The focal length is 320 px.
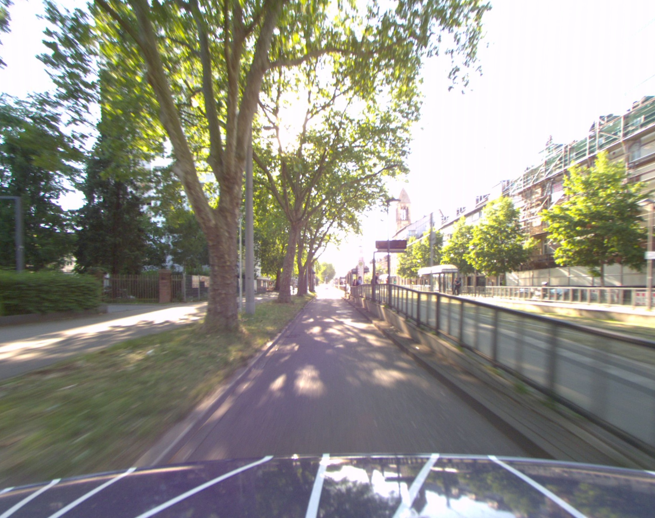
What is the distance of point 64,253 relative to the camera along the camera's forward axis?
716 inches

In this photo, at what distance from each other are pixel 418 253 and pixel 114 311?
218 ft

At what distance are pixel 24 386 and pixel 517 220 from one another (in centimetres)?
4598

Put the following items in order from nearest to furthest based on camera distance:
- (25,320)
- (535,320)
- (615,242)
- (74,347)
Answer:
(74,347) → (25,320) → (535,320) → (615,242)

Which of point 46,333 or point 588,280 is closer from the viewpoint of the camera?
point 46,333

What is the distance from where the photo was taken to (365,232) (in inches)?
1924

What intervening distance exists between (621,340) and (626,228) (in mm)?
22409

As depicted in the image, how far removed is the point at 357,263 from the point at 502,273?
108 ft

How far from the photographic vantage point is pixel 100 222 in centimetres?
2192

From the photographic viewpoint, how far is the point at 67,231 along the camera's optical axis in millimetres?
18769

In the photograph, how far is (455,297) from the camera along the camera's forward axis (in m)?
27.7

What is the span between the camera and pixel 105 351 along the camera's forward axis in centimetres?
697

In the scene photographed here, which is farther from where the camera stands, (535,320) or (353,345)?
(535,320)

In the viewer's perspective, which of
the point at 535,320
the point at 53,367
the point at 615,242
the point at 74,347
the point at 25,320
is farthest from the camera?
the point at 615,242

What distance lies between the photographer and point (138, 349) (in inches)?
273

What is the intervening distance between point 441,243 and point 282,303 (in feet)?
188

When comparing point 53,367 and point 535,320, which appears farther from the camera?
point 535,320

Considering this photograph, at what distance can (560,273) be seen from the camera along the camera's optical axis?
35.9 metres

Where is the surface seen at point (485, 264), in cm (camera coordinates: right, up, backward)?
(2097, -88, -4322)

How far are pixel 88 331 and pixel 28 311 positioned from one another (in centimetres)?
250

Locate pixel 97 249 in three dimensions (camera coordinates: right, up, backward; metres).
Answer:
(-15.46, 0.54, -21.82)

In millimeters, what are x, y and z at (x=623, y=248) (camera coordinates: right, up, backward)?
(23186, 680, -25621)

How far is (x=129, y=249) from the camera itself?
22.7 m
